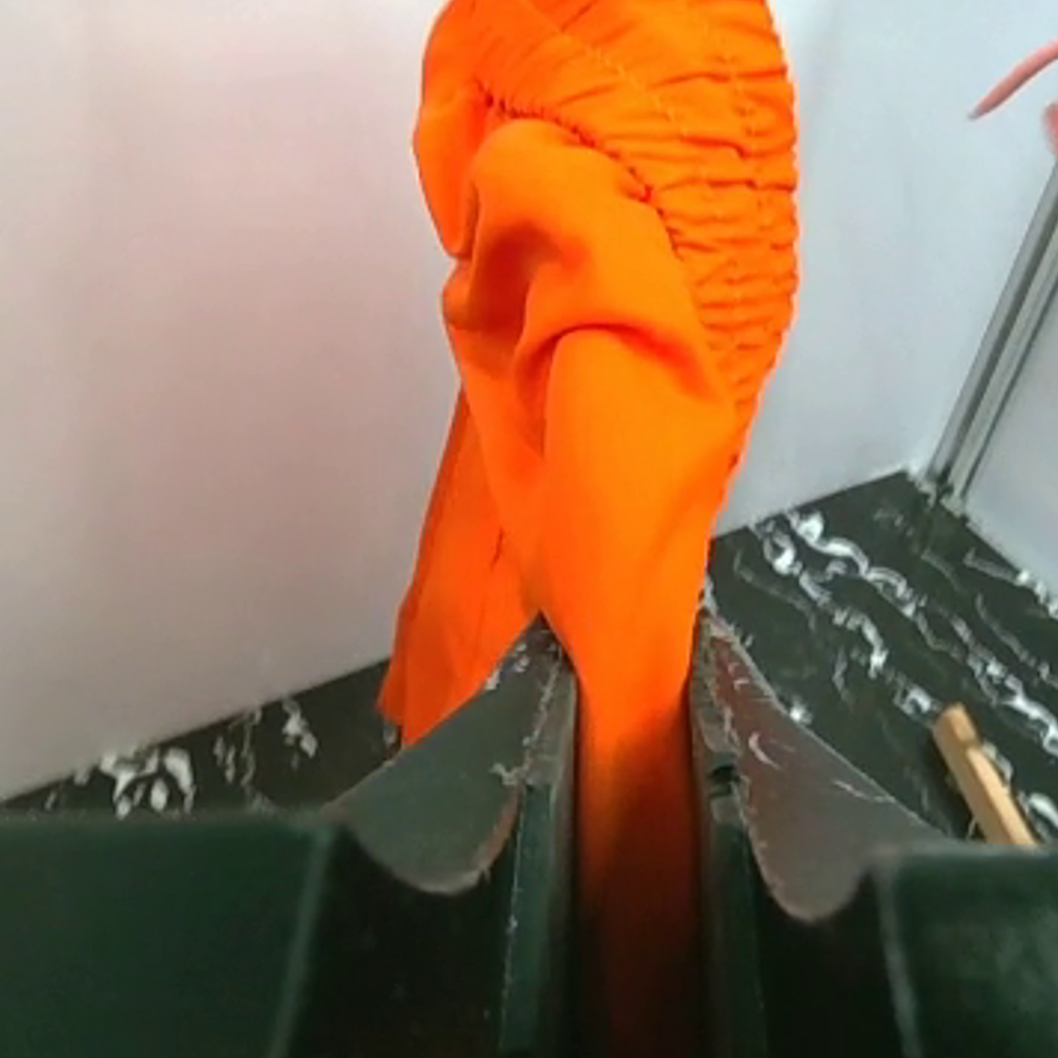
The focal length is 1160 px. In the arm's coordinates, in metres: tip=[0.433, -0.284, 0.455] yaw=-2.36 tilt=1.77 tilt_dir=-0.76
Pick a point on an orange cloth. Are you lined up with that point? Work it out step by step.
Orange cloth: at (607, 108)
Where the gripper would land if lowered vertically: (646, 648)
Offset right in the image ≈ -0.014 m
Offset up in the image ≈ 0.044 m
Image right, in the arm's axes = (cos(yaw), sin(yaw)) = (cos(-2.36), sin(-2.36)) = (-0.710, -0.704)
Image up, in the arm's axes = (-sin(yaw), cos(yaw)) = (0.704, -0.710)
Move = offset right × image right + offset up × image up = -0.014 × (-0.710, -0.704) + 0.044 × (0.704, -0.710) = (0.041, -0.021) m
New position = tip + move = (0.433, -0.284) + (0.041, -0.021) = (0.474, -0.305) m
Length of the move = √(0.041² + (-0.021)²) = 0.046 m
Lined up (within 0.02 m)? 0.046 ≥ 0.02, so no
